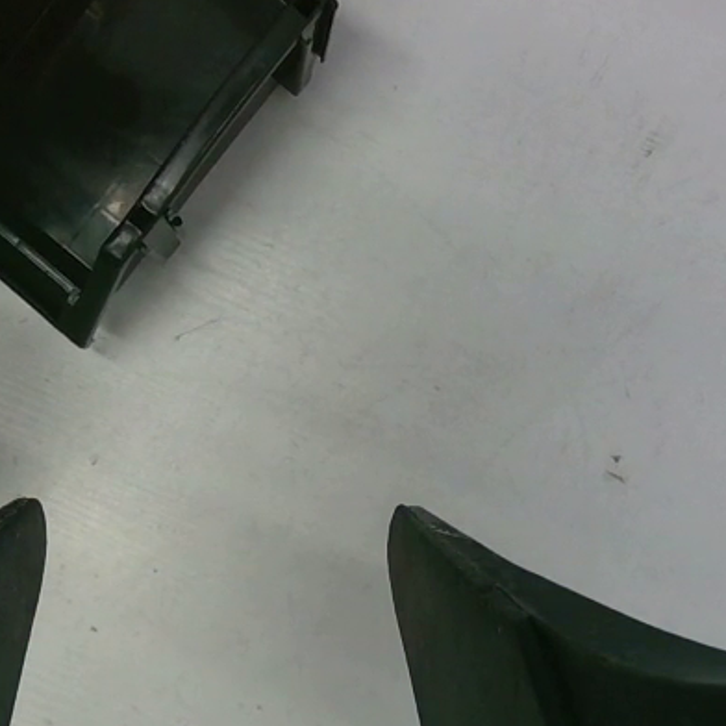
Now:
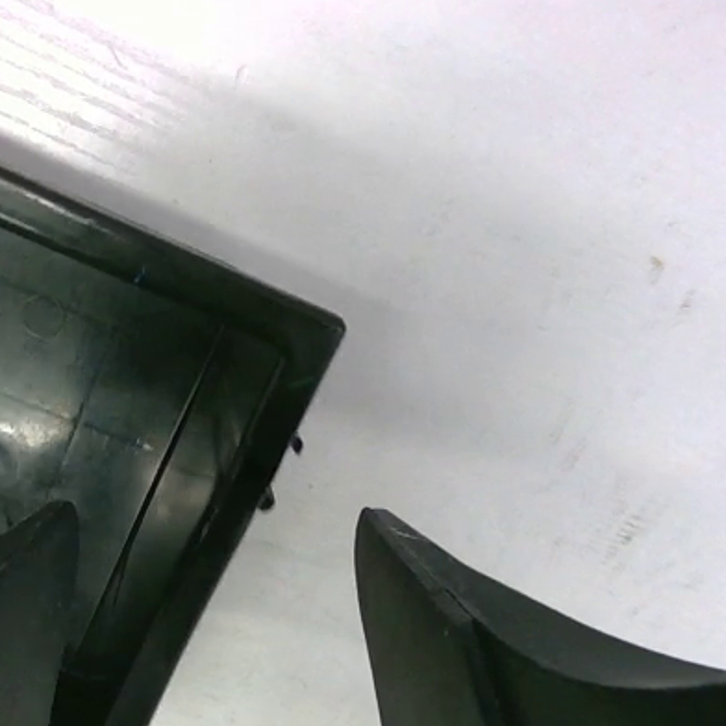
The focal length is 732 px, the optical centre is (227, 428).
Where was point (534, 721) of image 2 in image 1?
on the gripper
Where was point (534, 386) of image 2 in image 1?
[561, 16]
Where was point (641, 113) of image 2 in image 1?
out of view
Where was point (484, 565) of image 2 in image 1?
[530, 169]
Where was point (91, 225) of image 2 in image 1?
out of view
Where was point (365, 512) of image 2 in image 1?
on the gripper
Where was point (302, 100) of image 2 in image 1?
out of view
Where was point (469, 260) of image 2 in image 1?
out of view
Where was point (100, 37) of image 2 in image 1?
out of view
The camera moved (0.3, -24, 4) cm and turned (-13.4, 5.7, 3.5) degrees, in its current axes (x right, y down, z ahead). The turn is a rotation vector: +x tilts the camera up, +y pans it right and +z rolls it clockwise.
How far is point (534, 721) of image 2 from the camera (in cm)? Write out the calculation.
In image 1: it moves with the camera, so can't triangulate
Depth by eye ≈ 6.6 cm
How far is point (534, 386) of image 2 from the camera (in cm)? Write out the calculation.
In image 1: (561, 16)
Lens distortion: too large to triangulate
Depth by eye ≈ 23.1 cm
